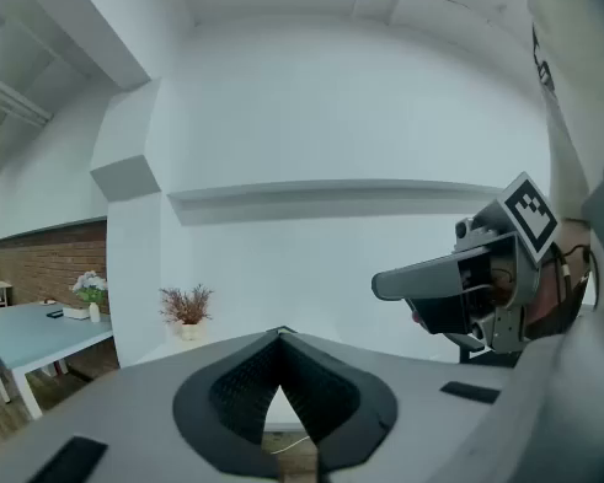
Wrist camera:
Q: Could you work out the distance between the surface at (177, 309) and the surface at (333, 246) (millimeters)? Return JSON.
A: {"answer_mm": 816}
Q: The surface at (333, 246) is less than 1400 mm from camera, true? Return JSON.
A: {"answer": true}
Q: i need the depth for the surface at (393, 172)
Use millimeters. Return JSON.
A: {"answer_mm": 833}
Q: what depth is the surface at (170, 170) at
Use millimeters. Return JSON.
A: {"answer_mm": 760}
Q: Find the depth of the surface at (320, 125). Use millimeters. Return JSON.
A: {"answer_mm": 814}
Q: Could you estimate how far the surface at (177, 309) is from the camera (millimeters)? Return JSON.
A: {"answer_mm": 694}
